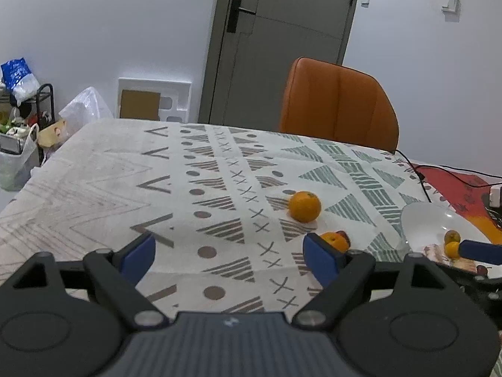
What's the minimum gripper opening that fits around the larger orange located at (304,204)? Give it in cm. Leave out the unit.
3.9
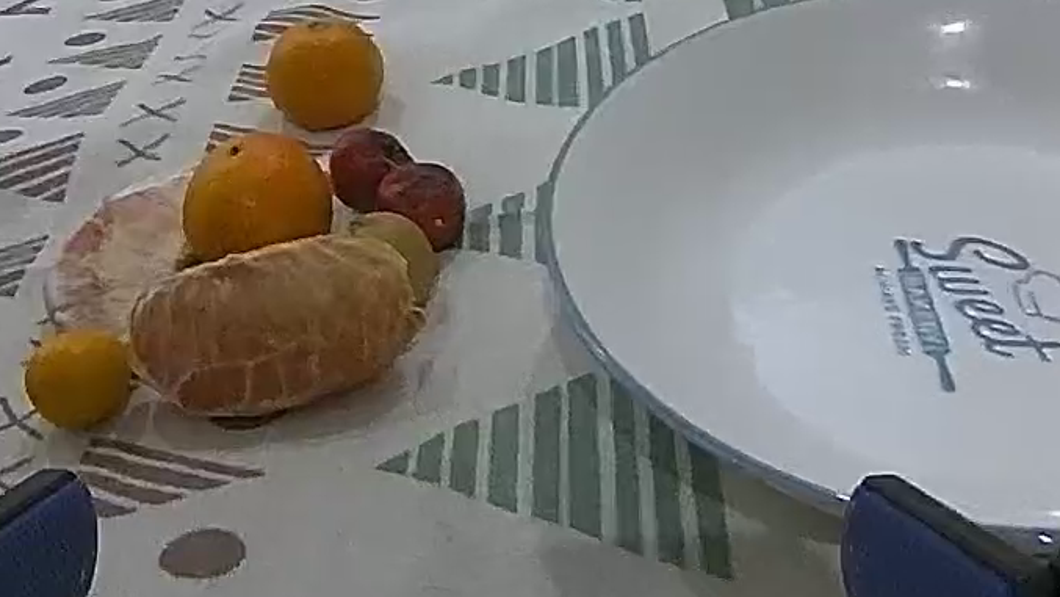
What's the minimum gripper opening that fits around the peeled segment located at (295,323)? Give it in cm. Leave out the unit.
3.7
